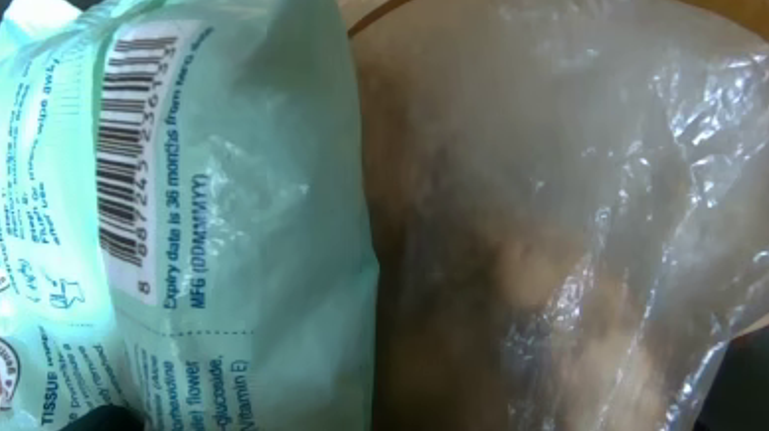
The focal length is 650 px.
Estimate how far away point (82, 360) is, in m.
0.08
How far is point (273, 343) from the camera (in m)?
0.07
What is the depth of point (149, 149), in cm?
6.6
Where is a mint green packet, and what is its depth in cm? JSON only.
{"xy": [167, 208], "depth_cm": 6.5}
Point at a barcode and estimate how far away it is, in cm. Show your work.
Pixel: (141, 56)
Edge pixels: (114, 255), (143, 37)
Span in pixels = √((143 - 114)² + (255 - 37)²) = 220 px
Real span ≈ 2.4 cm
Depth = focal length · real span / span in pixels = 650 · 2.4 / 220 = 7.1 cm
